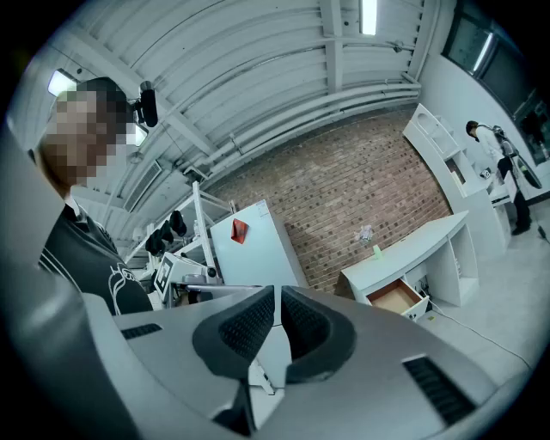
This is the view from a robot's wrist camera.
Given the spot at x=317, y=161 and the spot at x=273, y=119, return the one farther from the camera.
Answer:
The spot at x=317, y=161
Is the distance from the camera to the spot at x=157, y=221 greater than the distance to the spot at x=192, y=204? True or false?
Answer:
True
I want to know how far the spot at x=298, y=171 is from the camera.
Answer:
Roughly 163 centimetres
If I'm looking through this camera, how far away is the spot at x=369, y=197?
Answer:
Roughly 133 centimetres
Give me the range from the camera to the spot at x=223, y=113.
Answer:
Roughly 142 centimetres
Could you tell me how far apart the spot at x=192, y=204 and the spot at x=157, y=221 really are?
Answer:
Roughly 191 centimetres
